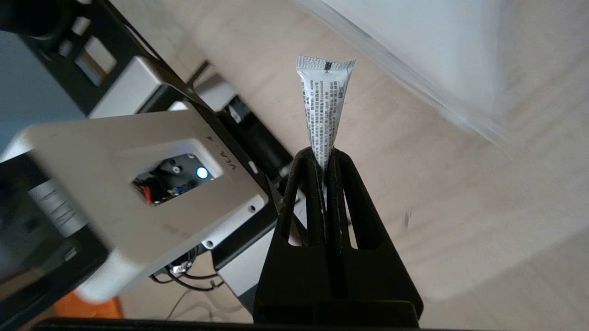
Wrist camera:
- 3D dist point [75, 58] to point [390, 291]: 56.8cm
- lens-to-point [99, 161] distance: 24.5cm
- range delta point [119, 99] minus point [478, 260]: 24.1cm
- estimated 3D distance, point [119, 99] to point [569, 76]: 50.8cm
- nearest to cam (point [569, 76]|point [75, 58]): Point [569, 76]
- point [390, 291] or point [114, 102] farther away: Point [114, 102]
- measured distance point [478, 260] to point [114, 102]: 49.9cm
